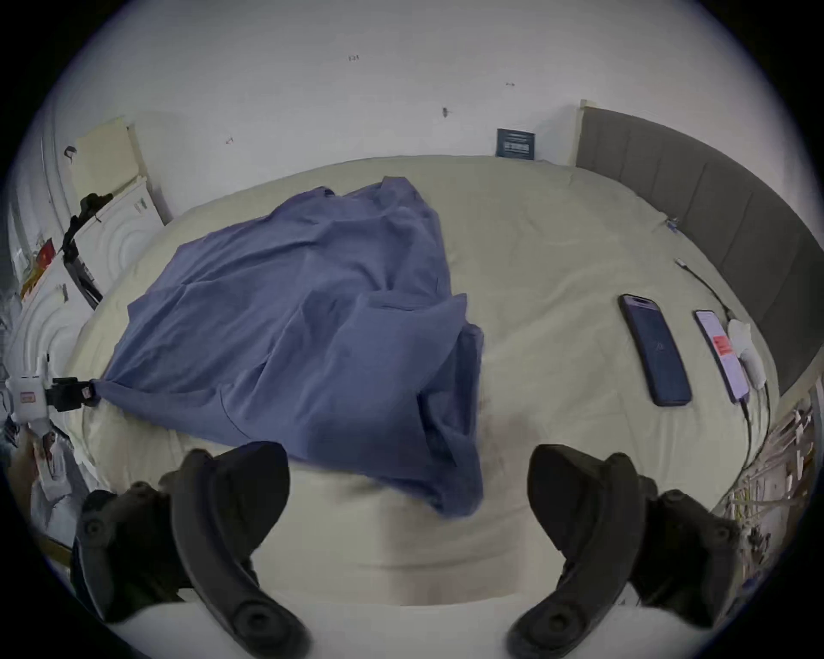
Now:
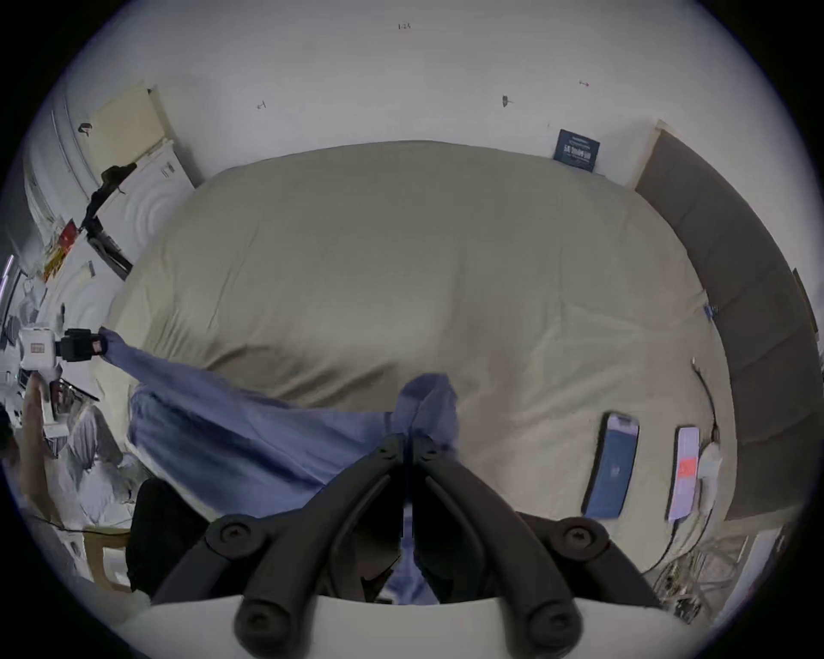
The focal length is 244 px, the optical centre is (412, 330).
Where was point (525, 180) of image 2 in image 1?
[474, 166]
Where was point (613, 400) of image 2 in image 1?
[618, 287]
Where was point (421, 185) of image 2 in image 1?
[381, 178]
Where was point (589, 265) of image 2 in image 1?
[548, 202]
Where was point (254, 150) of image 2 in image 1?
[221, 187]
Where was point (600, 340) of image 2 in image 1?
[581, 244]
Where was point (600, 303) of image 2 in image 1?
[569, 223]
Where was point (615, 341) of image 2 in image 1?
[596, 245]
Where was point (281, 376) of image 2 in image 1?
[246, 320]
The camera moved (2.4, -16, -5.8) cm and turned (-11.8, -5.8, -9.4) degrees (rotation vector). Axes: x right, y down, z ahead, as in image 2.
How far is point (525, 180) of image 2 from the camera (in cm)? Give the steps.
Match in image 1: (474, 166)
Lens distortion: too large to triangulate
Estimated depth ≈ 54.3 cm
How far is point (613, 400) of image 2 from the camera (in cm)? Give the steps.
Match in image 1: (618, 287)
Lens distortion: too large to triangulate
Estimated depth ≈ 26.6 cm
